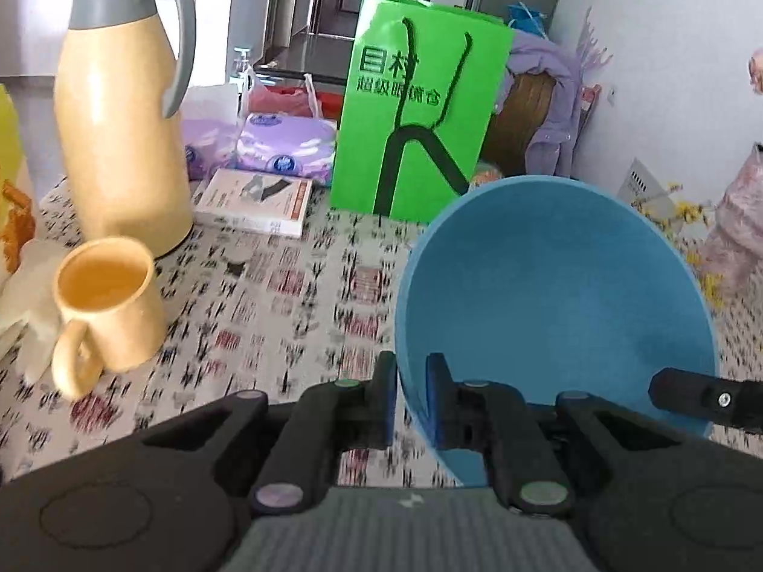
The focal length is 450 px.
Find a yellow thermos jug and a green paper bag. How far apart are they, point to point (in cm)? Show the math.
Yellow thermos jug: at (120, 104), depth ~ 32.2 cm
Green paper bag: at (416, 110), depth ~ 50.4 cm
Gap in the image plane ~ 26.3 cm
Depth gap = 50.4 - 32.2 = 18.2 cm
Distance = sqrt(gap in the image plane**2 + depth gap**2) = sqrt(26.3**2 + 18.2**2) = 32.0 cm
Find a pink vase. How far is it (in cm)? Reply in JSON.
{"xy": [760, 207], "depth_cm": 54.3}
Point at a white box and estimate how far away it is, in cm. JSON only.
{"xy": [256, 201], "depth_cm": 51.6}
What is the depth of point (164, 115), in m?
0.35
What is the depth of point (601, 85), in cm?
193.1
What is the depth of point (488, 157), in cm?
119.8
